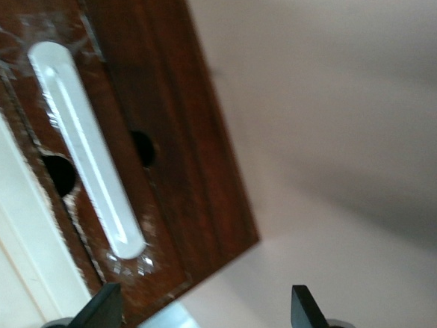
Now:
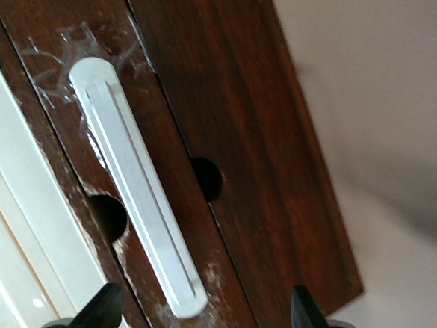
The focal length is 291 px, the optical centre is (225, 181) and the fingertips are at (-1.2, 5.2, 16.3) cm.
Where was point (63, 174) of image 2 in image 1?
[22, 136]
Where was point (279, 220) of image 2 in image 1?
[198, 183]
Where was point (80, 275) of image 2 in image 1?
[32, 224]
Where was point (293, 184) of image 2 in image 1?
[208, 157]
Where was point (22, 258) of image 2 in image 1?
out of view
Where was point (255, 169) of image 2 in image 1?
[180, 143]
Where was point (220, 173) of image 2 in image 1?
[154, 144]
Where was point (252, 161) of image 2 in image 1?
[179, 137]
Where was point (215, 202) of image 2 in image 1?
[151, 167]
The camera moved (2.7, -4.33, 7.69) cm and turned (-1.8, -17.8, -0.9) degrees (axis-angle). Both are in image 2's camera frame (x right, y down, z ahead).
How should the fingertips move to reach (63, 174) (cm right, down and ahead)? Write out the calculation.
Match in image 1: (22, 136)
Lens distortion: small
With the camera's turn undone = (22, 136) rotated by (1.8, 17.8, 0.9) degrees = (136, 132)
Shift in x = 136 - 63 = 73 px
Pixels from centre = 136 - 225 = -89 px
Depth = (focal length * move right - pixels from centre * move ahead) / shift = (291 * 2.7 - (-89) * 7.69) / 73 = (785.7 - (-684.41)) / 73 = 1470.11 / 73 = 20.1 cm
Right of the camera = (x - centre x) * depth / focal length = (63 - 225) * 20.1 / 291 = -11.2 cm
Down from the camera = (y - centre y) * depth / focal length = (174 - 181) * 20.1 / 291 = -0.5 cm
From the fingertips = (right, down, depth) - fingertips = (-11.2, -0.5, 20.1) - (-1.2, 5.2, 16.3) = (-10.0, -5.7, 3.8) cm
Would closing now pinch that exact spot? no
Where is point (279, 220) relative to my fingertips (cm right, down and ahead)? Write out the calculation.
Match in image 1: (198, 183)
Lens distortion: small
With the camera's turn undone = (198, 183) rotated by (1.8, 17.8, 0.9) degrees = (290, 174)
Shift in y = 174 - 220 = -46 px
Pixels from centre = 174 - 181 = -7 px
Depth = (focal length * move down - pixels from centre * move ahead) / shift = (291 * (-4.33) - (-7) * 7.69) / (-46) = (-1260.03 - (-53.83)) / (-46) = -1206.2 / (-46) = 26.2 cm
Right of the camera = (x - centre x) * depth / focal length = (279 - 225) * 26.2 / 291 = 4.9 cm
Down from the camera = (y - centre y) * depth / focal length = (220 - 181) * 26.2 / 291 = 3.5 cm
From the fingertips = (right, down, depth) - fingertips = (4.9, 3.5, 26.2) - (-1.2, 5.2, 16.3) = (6.1, -1.7, 9.9) cm
Would closing now pinch that exact spot? no
